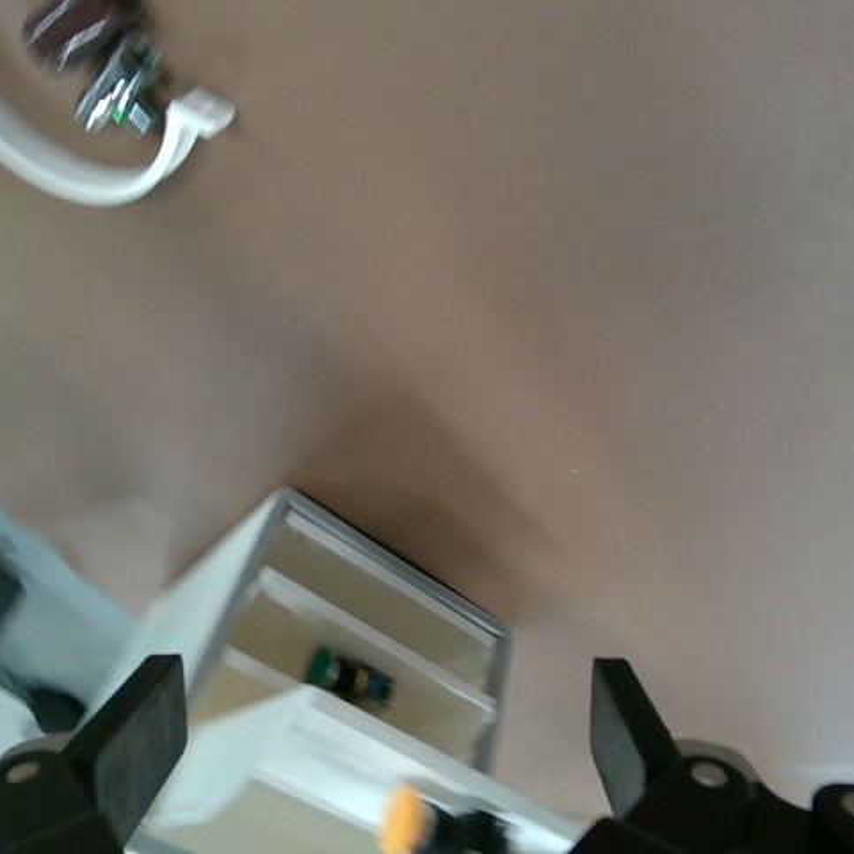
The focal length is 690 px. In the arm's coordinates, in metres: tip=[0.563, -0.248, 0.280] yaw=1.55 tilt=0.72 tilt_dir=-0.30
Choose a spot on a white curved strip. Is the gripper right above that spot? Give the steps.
White curved strip: pixel (198, 114)
Spot straight below the gripper: (534, 181)
Offset right in the image ≈ -0.180 m
Offset up in the image ≈ 0.028 m
Image right, in the arm's axes = (cos(yaw), sin(yaw)) = (cos(1.55), sin(1.55)) = (0.021, 1.000)
Image up, in the arm's axes = (-sin(yaw), cos(yaw)) = (-1.000, 0.021)
Move = offset right × image right + offset up × image up = -0.180 × (0.021, 1.000) + 0.028 × (-1.000, 0.021) = (-0.032, -0.179) m
New position = tip + move = (0.563, -0.248) + (-0.032, -0.179) = (0.531, -0.427) m
Length of the move = √((-0.032)² + (-0.179)²) = 0.182 m
Lined up (within 0.02 m)? 0.182 ≥ 0.02, so no
